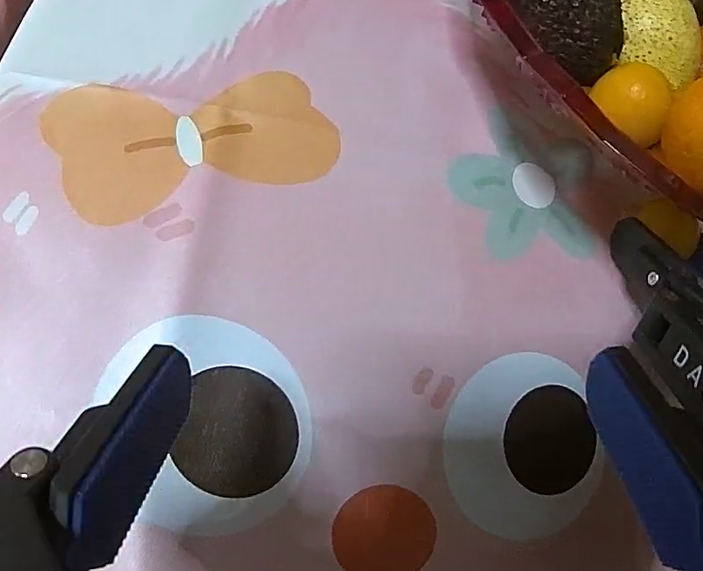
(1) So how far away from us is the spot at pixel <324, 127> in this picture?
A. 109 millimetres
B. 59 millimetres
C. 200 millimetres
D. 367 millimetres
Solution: C
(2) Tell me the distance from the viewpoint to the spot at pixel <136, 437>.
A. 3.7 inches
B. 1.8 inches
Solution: A
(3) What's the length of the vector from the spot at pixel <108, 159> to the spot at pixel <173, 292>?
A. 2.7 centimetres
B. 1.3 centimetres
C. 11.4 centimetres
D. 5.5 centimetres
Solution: D
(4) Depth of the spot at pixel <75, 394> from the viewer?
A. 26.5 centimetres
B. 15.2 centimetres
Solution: B
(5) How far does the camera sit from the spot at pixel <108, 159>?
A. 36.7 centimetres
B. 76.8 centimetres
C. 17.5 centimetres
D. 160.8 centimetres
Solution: C
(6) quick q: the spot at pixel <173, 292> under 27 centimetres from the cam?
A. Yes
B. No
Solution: A
